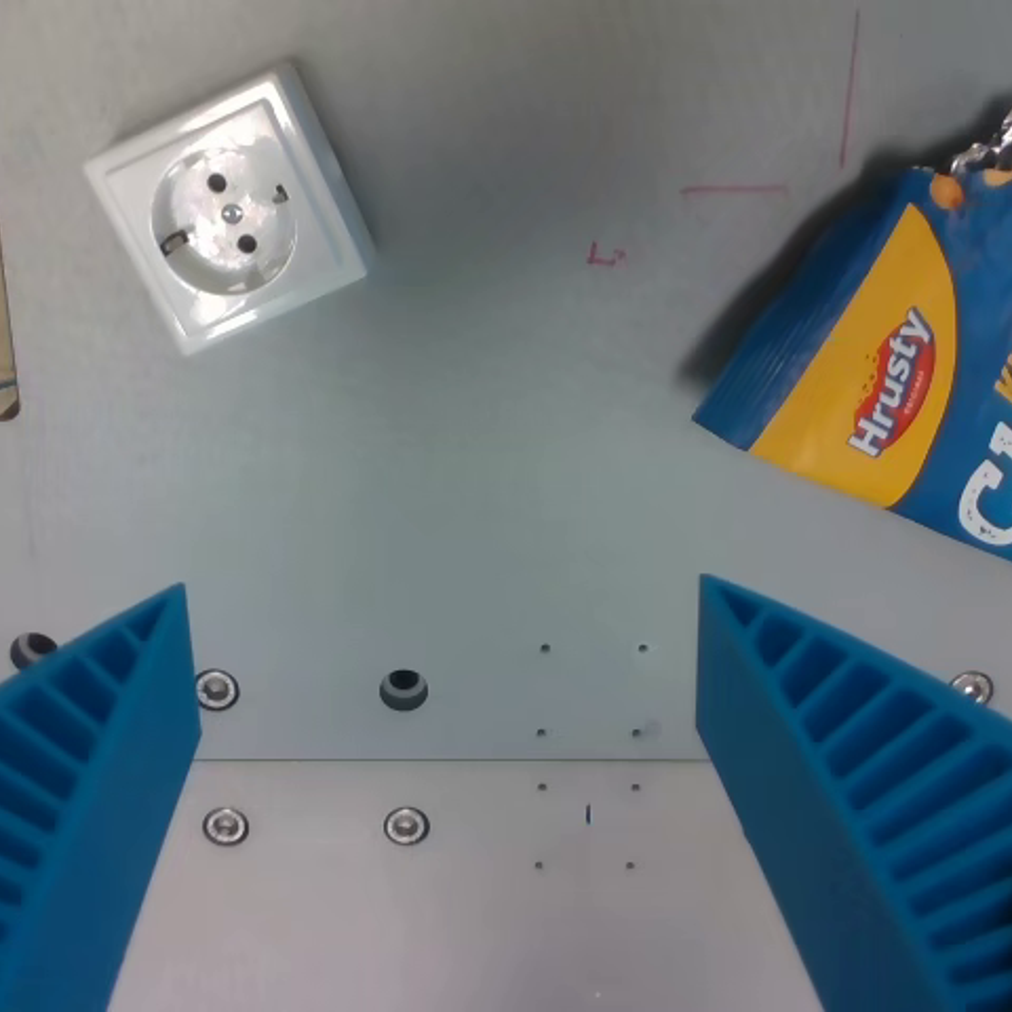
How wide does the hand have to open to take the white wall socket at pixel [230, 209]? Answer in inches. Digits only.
2.7
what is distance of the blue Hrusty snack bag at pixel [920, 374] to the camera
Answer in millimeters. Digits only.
403
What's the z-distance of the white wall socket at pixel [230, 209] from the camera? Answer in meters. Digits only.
0.381
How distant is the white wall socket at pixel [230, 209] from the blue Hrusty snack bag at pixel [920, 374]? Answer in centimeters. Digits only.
21.8
